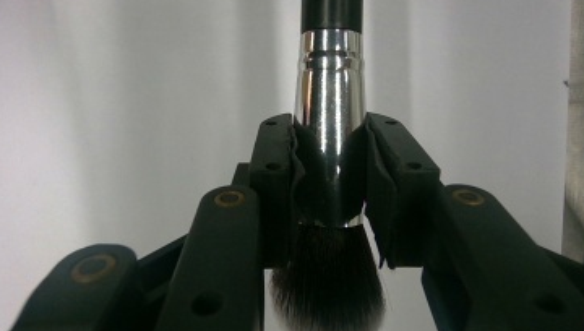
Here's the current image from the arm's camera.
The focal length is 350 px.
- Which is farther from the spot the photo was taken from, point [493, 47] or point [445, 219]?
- point [493, 47]
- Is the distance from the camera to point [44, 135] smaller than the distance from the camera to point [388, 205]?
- no
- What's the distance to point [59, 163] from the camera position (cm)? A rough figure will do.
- 18 centimetres
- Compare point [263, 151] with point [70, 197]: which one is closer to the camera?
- point [263, 151]
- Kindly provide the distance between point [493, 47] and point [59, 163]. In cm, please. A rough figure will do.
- 23 centimetres
